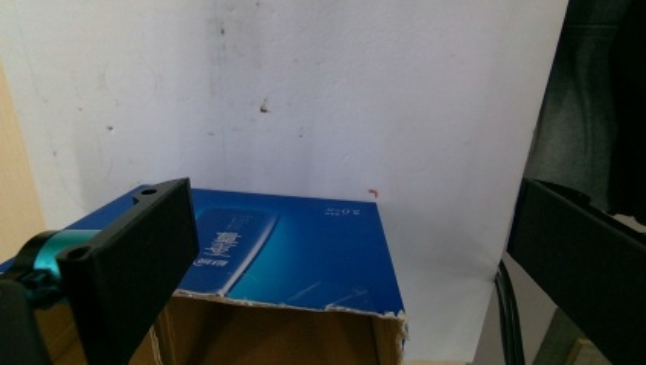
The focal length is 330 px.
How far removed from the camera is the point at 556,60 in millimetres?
387

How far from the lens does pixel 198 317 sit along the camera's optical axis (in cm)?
27.9

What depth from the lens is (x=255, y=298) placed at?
189 mm

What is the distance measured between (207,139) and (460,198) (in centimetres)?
26.1

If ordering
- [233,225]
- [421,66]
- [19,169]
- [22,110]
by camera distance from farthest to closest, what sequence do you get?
[19,169]
[22,110]
[421,66]
[233,225]

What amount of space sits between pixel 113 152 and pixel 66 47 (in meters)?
0.102

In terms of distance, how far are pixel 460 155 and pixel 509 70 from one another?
0.086m

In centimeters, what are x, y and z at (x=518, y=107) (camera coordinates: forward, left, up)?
(30.6, -18.2, 7.0)

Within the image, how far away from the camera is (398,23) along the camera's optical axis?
28.6 centimetres

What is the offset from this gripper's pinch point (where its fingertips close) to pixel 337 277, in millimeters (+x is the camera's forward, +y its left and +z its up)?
(102, 0, -54)

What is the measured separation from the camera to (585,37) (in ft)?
1.207

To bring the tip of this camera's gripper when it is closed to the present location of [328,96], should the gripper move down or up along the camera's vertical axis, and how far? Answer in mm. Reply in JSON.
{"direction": "up", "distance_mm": 88}

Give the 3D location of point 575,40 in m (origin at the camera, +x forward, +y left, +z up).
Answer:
(0.375, -0.288, 0.163)

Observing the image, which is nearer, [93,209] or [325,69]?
[325,69]

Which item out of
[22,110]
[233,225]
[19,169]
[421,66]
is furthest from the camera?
[19,169]

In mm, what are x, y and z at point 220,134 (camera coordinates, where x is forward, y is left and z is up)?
(322, 101, 47)

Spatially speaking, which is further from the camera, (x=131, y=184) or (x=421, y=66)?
(x=131, y=184)

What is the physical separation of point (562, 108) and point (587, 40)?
7.6 cm

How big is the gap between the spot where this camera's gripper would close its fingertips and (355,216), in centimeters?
19.3

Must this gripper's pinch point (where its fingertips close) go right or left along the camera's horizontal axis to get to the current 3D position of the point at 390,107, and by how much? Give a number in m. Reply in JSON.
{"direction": "right", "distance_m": 0.054}

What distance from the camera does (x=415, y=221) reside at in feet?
1.142

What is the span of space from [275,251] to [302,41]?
0.184 m

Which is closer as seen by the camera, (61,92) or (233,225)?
(233,225)

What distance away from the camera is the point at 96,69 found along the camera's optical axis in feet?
1.003

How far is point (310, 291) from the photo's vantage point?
0.656ft

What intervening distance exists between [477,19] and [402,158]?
0.449 ft

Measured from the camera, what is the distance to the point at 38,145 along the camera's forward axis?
0.332 metres
